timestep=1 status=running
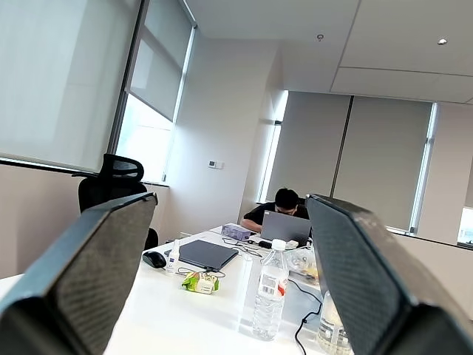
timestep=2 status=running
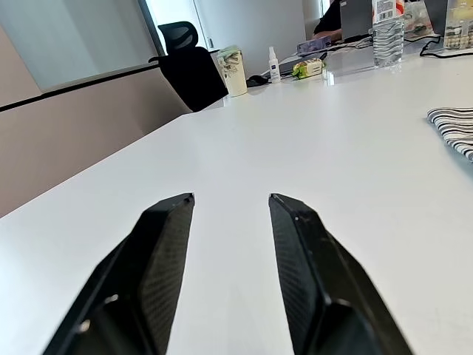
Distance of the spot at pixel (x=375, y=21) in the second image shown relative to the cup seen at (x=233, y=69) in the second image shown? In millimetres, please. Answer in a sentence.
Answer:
A string stretched from the cup seen at (x=233, y=69) in the second image shown to the spot at pixel (x=375, y=21) in the second image shown would measure 425mm.
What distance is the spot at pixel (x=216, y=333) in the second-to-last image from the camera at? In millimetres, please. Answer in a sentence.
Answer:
In camera coordinates, the spot at pixel (x=216, y=333) in the second-to-last image has a depth of 517mm.
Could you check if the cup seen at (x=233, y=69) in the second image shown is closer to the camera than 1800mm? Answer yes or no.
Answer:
yes
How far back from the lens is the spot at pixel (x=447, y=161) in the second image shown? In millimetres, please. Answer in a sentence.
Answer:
The distance from the camera to the spot at pixel (x=447, y=161) in the second image shown is 203mm.
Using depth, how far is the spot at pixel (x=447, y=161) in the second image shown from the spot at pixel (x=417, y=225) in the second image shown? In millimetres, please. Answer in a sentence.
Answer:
The straight-line distance between the spot at pixel (x=447, y=161) in the second image shown and the spot at pixel (x=417, y=225) in the second image shown is 92mm.
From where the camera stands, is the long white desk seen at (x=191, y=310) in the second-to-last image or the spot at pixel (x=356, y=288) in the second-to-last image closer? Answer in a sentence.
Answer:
Of the long white desk seen at (x=191, y=310) in the second-to-last image and the spot at pixel (x=356, y=288) in the second-to-last image, the one in front from the camera's view is the spot at pixel (x=356, y=288) in the second-to-last image.
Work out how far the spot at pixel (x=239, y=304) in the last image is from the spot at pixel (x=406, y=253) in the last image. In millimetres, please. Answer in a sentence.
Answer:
The distance of the spot at pixel (x=239, y=304) in the last image from the spot at pixel (x=406, y=253) in the last image is about 113mm.
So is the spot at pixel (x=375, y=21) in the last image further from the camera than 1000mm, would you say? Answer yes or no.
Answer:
no
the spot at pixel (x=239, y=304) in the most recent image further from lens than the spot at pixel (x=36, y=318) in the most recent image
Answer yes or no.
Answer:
no
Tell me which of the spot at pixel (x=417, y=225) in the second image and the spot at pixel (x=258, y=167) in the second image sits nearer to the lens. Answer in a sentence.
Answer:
Of the two, the spot at pixel (x=417, y=225) in the second image and the spot at pixel (x=258, y=167) in the second image, the one nearest the camera is the spot at pixel (x=417, y=225) in the second image.
